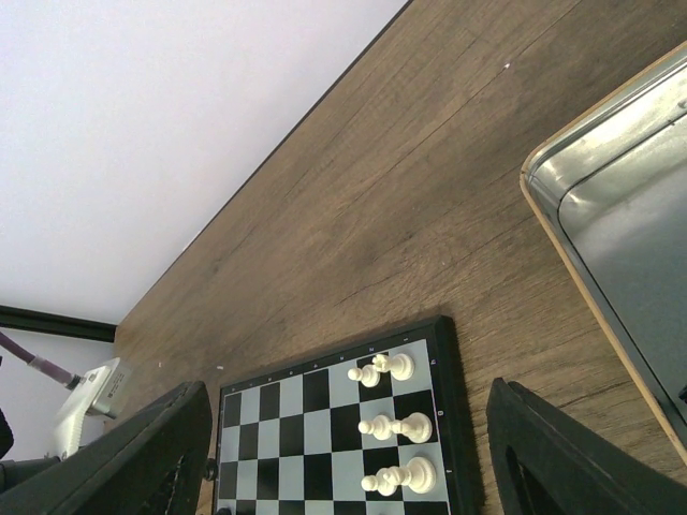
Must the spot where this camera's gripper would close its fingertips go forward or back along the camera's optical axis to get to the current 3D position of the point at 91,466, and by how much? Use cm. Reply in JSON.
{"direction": "back", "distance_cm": 3.7}

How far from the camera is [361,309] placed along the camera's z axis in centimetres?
35.7

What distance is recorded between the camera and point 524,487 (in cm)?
8.0

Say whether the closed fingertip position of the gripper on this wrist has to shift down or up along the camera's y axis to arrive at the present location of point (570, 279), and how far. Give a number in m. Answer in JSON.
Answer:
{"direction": "up", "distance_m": 0.022}

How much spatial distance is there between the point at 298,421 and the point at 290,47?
1.322ft

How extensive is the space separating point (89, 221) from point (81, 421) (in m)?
0.417

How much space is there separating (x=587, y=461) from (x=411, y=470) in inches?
8.47

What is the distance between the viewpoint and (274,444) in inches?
14.23

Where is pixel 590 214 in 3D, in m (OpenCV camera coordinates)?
(0.145, -0.025, 0.242)

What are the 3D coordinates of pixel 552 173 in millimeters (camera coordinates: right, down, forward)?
(116, -46, 229)

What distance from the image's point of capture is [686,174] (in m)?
0.213

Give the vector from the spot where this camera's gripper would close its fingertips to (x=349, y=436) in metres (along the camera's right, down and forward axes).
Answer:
(0.004, 0.096, 0.209)

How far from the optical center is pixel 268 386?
0.391 m

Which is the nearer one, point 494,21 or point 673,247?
point 673,247

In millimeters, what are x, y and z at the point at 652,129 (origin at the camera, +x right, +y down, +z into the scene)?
(167, -69, 223)

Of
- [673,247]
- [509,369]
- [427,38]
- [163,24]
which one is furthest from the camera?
[163,24]

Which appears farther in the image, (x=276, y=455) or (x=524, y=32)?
(x=276, y=455)

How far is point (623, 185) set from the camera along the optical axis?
232 millimetres

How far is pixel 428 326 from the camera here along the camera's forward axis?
0.283m

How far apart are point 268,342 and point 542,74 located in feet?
1.123

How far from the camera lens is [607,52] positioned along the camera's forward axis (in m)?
0.264

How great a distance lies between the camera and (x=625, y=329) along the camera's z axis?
0.214 m

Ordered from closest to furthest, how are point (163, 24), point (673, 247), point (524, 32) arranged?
1. point (673, 247)
2. point (524, 32)
3. point (163, 24)

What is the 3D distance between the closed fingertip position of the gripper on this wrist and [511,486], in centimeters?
3.6

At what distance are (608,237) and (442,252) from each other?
109 mm

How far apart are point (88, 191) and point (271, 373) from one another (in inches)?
15.81

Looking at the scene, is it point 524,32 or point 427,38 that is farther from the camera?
point 427,38
